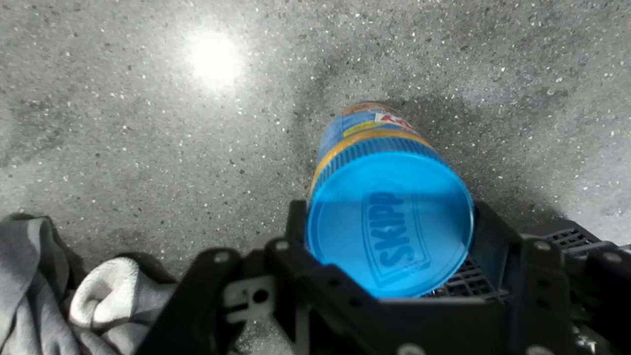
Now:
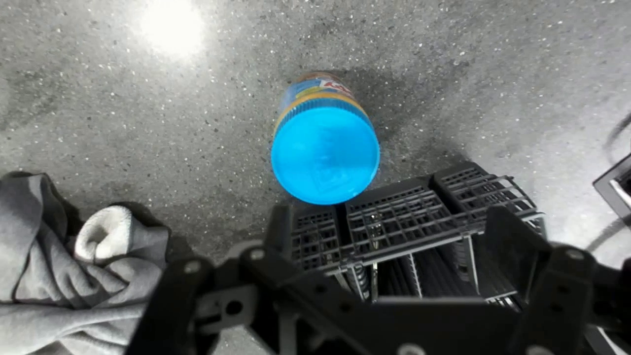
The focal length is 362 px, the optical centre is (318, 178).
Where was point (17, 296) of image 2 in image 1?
out of view
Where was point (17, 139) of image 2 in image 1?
[19, 176]
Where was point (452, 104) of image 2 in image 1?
[543, 144]
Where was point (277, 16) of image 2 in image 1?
[320, 34]
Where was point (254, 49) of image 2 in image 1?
[291, 75]
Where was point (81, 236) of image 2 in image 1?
[78, 295]
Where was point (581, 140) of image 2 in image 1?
out of view
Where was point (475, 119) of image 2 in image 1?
[575, 165]
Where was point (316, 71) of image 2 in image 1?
[367, 102]
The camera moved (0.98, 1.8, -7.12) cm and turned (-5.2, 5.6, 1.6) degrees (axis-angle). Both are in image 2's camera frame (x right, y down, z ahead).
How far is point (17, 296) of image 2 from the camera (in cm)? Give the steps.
Same point in image 1: out of view, so can't triangulate
Depth ≈ 35.3 cm
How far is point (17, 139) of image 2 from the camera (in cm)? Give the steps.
Same point in image 1: (19, 176)
Lens distortion: small
Without the rotation = (19, 176) rotated by (5.2, -5.6, -1.6) degrees = (-48, 151)
Disparity in x = -48 - 17 = -65 px
Pixels from centre = -48 - 318 = -366 px
Depth = (focal length * move right - pixels from centre * move ahead) / disparity = (362 * 0.98 - (-366) * (-7.12)) / (-65) = (354.76 - 2605.92) / (-65) = -2251.16 / (-65) = 34.6 cm
